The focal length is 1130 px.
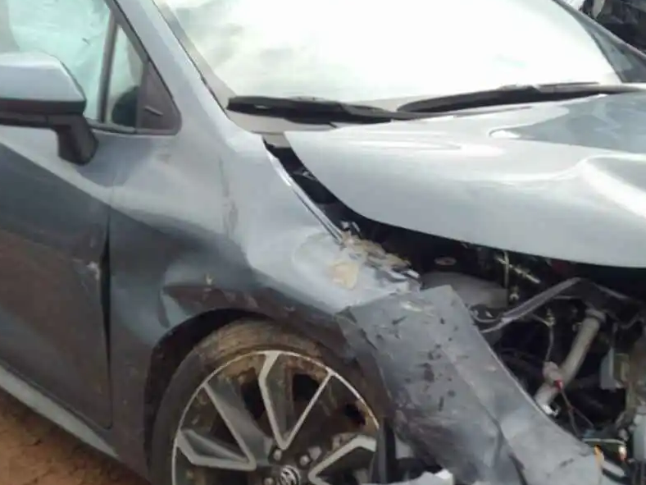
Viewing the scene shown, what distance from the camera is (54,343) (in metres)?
3.09

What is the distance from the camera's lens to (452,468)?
210 cm

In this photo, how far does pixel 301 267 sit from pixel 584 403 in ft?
2.15

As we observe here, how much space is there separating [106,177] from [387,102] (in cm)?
71

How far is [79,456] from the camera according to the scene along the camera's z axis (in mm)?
3648

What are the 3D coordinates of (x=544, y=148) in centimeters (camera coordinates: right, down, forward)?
(50, -21, 253)

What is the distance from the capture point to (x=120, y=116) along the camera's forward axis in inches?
113

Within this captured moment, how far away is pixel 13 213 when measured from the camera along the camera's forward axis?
10.2 feet

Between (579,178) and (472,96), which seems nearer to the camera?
(579,178)

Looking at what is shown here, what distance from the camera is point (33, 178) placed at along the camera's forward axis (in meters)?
3.03

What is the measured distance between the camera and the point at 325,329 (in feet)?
7.69

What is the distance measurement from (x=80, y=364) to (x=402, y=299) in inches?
43.9

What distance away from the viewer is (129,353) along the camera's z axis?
280 centimetres

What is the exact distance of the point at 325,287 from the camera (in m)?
2.35

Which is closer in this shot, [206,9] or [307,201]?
[307,201]

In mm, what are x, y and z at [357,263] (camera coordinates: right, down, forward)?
(74, 44, 2357)

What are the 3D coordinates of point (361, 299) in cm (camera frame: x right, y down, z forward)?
(8, 12, 229)

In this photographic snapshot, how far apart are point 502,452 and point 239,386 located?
74 cm

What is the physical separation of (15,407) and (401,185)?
2174 millimetres

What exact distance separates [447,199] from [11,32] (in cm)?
157
